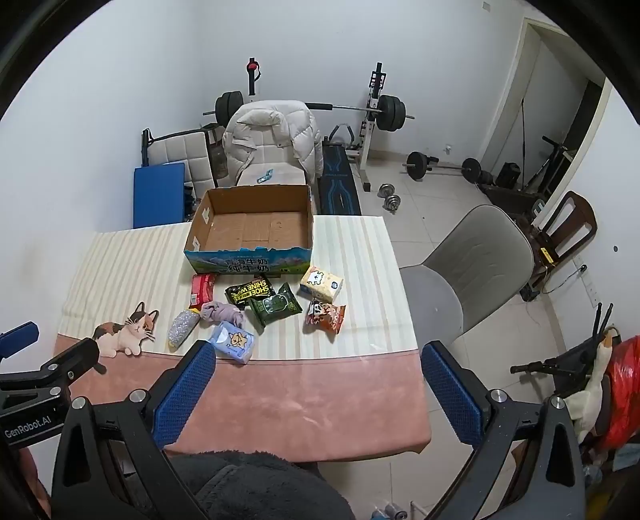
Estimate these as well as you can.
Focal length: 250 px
Which one is closer up, pixel 448,147 or the blue tissue pack @ 233,342?
=> The blue tissue pack @ 233,342
Which one is closer up, pixel 421,184 or the grey chair @ 468,276?
=> The grey chair @ 468,276
Which one is closer up, pixel 474,202 or pixel 260,102?
=> Pixel 260,102
Which one is closer up, pixel 374,272 or pixel 404,255?
=> Pixel 374,272
What's the camera depth reading for pixel 373,89? Roughly is fine.
=> 1.5 m
